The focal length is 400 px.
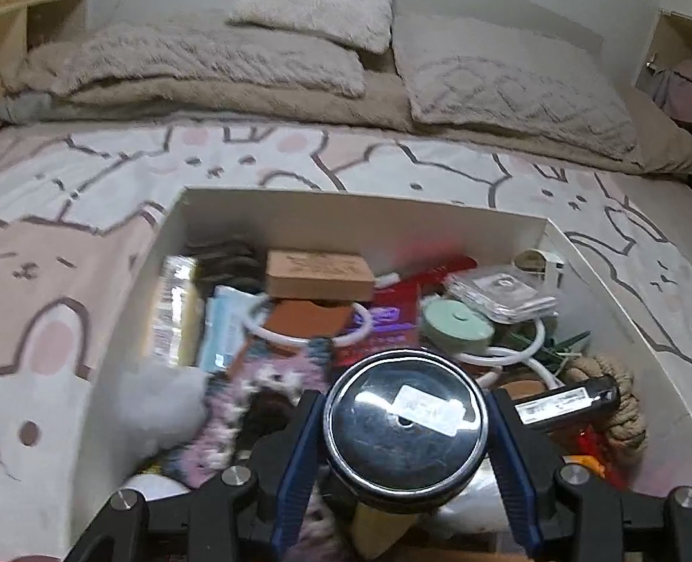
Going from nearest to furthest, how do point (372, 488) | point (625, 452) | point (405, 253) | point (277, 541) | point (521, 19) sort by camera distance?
point (277, 541) < point (372, 488) < point (625, 452) < point (405, 253) < point (521, 19)

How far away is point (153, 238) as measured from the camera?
0.219 m

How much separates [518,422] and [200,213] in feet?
0.840

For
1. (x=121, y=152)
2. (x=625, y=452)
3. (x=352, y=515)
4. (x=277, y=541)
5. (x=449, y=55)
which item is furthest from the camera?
(x=449, y=55)

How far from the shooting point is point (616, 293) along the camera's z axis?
16.98 inches

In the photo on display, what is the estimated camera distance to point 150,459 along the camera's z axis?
159 mm

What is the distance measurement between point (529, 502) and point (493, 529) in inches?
4.60

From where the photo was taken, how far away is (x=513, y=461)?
0.257 ft

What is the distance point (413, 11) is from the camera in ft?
2.994

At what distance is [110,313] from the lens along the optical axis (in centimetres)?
31.4

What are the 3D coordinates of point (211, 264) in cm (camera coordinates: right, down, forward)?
(-9.7, -1.2, 27.1)

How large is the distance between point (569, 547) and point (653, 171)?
122.0 cm

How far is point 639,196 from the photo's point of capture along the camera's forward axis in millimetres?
722

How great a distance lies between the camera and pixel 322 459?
107mm

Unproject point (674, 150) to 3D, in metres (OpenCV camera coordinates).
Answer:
(0.961, -0.415, 0.830)

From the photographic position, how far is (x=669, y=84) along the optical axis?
0.937 metres

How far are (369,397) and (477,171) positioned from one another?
24.59 inches

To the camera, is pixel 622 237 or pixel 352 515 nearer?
pixel 352 515

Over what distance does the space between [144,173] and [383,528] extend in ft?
1.787

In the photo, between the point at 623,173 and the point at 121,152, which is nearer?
the point at 121,152

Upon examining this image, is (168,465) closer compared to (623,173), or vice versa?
(168,465)

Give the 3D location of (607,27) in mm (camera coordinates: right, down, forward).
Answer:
(895, -946, 973)

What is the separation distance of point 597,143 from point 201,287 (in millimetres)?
987
